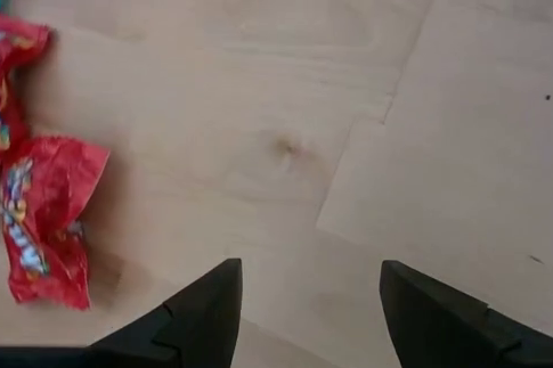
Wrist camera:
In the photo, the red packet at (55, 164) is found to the left of the gripper.
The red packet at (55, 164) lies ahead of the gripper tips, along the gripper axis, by 2.3 inches.
